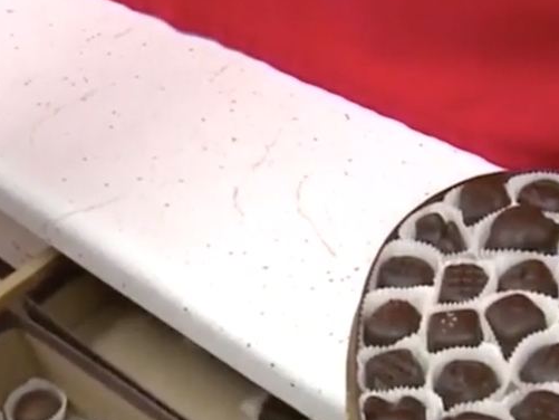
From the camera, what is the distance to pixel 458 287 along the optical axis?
2.74ft

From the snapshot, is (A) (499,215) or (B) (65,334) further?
(B) (65,334)

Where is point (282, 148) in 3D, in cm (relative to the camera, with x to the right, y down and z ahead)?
(0, -5, 104)

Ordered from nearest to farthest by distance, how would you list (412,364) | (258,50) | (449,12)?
(412,364) → (449,12) → (258,50)

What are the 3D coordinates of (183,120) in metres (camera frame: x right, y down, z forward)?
(-0.08, -0.07, 1.08)

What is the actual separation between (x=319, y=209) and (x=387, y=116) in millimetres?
117

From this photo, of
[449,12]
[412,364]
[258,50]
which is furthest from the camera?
[258,50]

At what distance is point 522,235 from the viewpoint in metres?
0.86

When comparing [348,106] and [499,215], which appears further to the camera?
[348,106]

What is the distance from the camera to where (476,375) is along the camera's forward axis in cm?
79

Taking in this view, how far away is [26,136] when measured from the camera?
3.59 feet

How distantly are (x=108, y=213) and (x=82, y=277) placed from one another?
4.1 inches

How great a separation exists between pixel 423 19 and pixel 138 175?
9.9 inches

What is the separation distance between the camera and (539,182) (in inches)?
35.2

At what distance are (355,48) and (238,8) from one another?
5.0 inches

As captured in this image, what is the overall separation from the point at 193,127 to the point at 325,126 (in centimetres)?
11

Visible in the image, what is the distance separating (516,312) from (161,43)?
19.3 inches

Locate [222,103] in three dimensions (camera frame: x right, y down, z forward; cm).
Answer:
(-5, -9, 109)

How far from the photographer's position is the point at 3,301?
1.04 m

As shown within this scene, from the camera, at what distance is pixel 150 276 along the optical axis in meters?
0.95

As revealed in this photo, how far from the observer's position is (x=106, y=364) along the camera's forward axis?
3.38ft

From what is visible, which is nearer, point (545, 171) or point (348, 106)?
point (545, 171)

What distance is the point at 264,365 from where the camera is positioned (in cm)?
89
